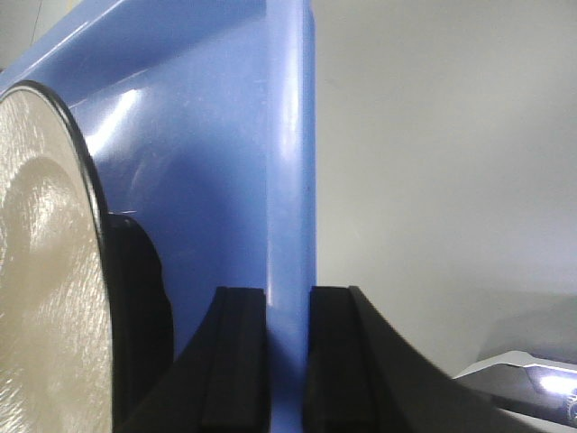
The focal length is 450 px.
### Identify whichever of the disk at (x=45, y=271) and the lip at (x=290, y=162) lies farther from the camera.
disk

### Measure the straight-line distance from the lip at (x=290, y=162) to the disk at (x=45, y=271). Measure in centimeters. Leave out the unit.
15.4

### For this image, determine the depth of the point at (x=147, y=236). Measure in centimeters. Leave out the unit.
21.1

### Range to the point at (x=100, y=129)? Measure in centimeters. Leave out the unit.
23.9

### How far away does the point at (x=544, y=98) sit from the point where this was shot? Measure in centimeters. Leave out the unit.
99.9

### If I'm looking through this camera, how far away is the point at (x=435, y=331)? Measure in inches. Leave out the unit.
44.5

